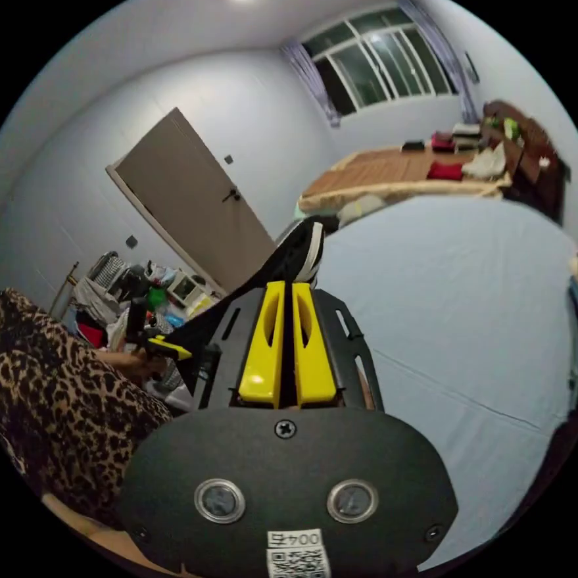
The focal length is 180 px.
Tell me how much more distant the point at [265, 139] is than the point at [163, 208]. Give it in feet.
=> 1.9
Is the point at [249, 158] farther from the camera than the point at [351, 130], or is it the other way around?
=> point at [351, 130]
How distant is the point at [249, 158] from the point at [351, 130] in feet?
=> 7.1
